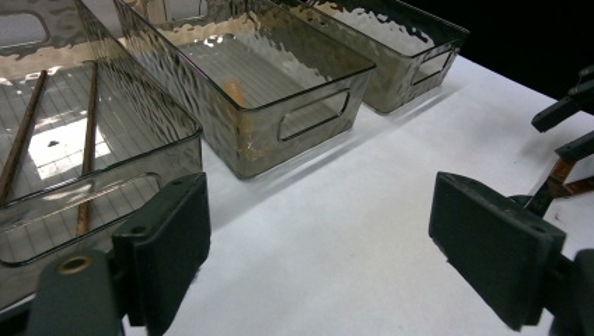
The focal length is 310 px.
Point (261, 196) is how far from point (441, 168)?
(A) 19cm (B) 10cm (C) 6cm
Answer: A
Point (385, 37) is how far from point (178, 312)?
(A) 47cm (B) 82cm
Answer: A
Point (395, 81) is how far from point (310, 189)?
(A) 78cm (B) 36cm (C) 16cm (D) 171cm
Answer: C
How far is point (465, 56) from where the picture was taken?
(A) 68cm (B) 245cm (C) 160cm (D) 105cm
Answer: A
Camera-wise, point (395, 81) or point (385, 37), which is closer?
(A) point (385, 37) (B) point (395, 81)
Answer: B
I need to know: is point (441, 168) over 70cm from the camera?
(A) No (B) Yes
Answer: A
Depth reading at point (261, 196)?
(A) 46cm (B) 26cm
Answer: B
